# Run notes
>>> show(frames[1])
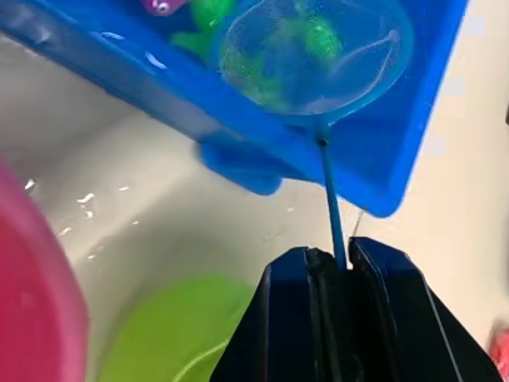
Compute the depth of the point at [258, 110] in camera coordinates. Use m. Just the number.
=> 0.155
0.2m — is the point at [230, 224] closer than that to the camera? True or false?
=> false
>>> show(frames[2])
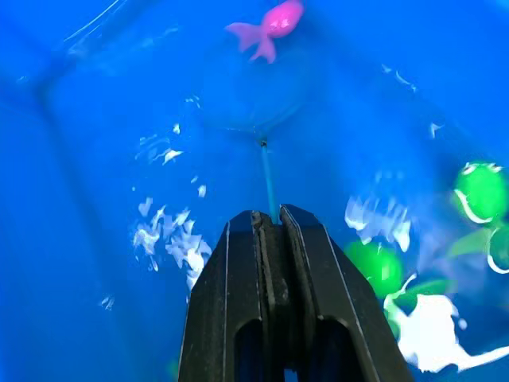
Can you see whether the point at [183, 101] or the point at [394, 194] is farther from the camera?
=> point at [183, 101]
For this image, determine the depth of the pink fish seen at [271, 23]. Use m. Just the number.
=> 0.152
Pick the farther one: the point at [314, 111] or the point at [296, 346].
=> point at [314, 111]
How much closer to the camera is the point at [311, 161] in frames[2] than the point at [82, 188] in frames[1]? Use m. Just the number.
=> 0.062
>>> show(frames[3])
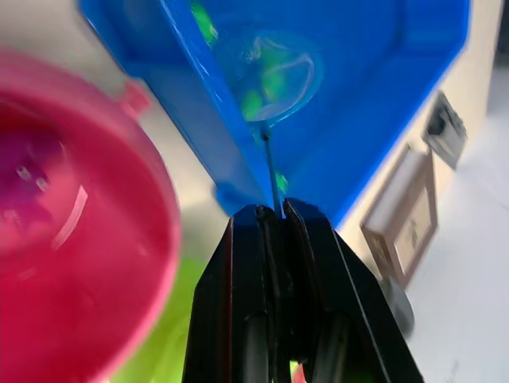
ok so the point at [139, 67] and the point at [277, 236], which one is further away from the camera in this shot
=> point at [139, 67]
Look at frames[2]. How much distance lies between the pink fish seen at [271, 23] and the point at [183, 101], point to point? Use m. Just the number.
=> 0.059
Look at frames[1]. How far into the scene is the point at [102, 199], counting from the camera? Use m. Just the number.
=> 0.207
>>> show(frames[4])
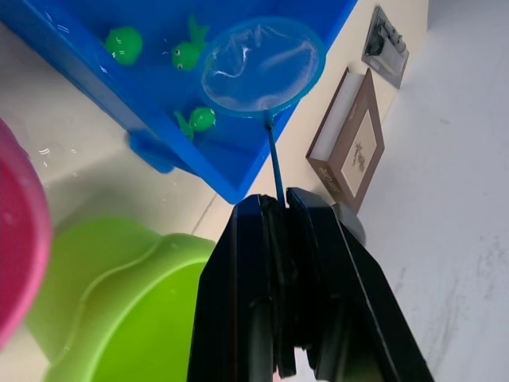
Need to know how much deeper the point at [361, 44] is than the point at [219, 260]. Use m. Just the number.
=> 0.465
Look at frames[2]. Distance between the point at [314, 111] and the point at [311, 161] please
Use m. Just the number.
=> 0.025
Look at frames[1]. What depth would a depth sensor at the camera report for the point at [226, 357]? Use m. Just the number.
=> 0.065
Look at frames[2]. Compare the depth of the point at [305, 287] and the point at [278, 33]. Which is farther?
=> point at [278, 33]
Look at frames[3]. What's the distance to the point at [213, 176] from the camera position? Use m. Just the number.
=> 0.225
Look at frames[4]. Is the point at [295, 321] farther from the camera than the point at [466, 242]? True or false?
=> false
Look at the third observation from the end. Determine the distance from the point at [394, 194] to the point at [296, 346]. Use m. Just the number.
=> 0.089
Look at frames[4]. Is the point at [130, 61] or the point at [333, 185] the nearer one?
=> point at [130, 61]
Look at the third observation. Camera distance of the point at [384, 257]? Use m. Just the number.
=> 0.490
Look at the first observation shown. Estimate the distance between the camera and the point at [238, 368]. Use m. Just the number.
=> 0.063
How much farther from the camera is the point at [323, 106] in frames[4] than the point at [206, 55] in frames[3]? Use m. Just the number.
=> 0.364
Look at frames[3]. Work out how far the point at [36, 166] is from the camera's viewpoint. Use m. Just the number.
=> 0.140
